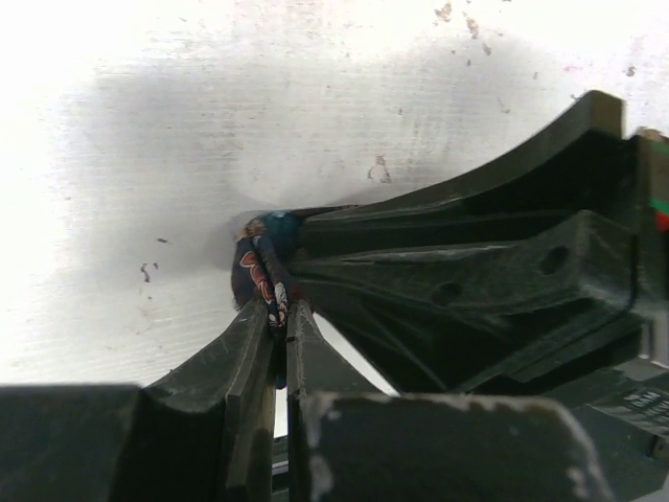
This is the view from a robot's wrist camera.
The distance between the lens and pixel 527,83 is 0.232 metres.
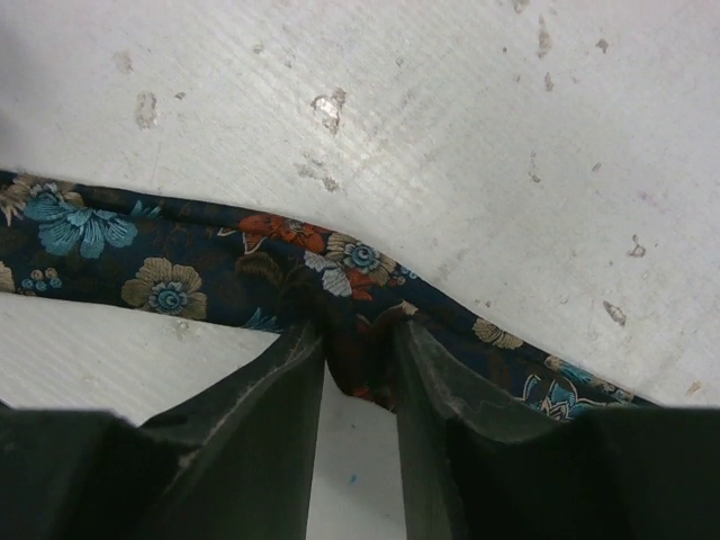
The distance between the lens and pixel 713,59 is 0.165 metres.
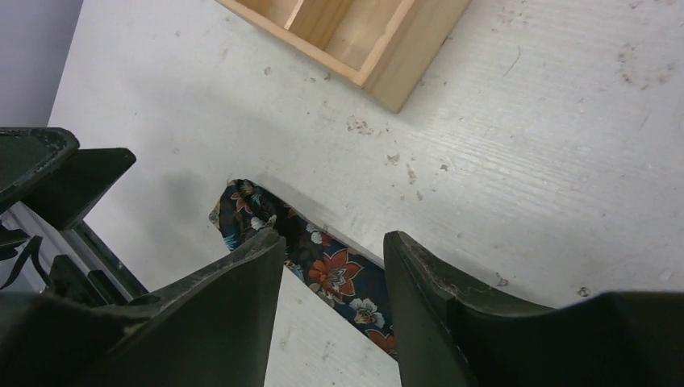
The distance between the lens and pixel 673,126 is 0.159 metres.
